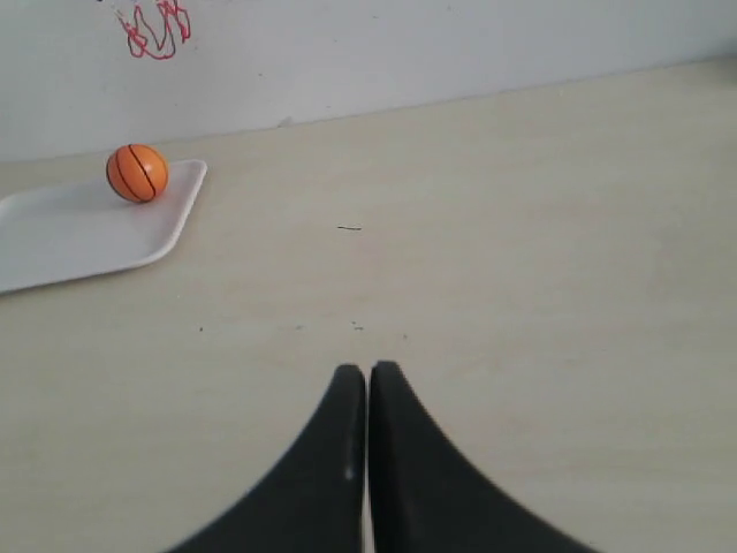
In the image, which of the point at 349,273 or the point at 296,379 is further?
the point at 349,273

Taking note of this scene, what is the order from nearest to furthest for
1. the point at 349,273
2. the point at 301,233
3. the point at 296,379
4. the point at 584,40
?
the point at 296,379 → the point at 349,273 → the point at 301,233 → the point at 584,40

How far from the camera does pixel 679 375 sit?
0.302 m

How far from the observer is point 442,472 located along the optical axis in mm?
77

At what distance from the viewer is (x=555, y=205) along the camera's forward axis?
1.471ft

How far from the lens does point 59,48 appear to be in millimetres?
650

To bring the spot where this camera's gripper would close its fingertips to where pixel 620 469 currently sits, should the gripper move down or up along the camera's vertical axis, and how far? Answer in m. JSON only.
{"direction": "down", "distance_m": 0.068}

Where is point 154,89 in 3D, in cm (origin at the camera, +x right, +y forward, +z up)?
(-25.0, 67.4, 19.5)

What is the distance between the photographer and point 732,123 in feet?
1.632

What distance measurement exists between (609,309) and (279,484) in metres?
0.319

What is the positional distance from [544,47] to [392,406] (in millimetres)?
604

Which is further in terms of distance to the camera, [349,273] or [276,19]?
[276,19]

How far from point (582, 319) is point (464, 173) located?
0.684 ft

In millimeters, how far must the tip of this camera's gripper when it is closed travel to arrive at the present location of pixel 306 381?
236

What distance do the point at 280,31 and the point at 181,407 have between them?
432 millimetres

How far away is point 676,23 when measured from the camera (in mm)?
590

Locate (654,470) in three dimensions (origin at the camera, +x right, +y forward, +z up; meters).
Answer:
(0.132, 0.264, -0.099)

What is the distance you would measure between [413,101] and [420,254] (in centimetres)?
29.1

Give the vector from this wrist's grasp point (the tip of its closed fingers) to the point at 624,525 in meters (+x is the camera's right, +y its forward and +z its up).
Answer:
(0.112, 0.127, -0.085)

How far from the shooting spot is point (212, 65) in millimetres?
650

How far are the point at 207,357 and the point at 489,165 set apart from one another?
0.981 ft

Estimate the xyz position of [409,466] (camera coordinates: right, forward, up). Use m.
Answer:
(0.006, 0.078, -0.029)

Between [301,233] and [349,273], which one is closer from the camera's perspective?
[349,273]

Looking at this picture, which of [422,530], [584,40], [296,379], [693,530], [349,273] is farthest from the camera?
[584,40]

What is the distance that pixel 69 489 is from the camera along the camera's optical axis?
31.9 cm

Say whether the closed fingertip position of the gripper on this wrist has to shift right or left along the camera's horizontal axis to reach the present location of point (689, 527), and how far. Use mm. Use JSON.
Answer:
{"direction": "right", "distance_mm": 137}

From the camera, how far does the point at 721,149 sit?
0.470 meters
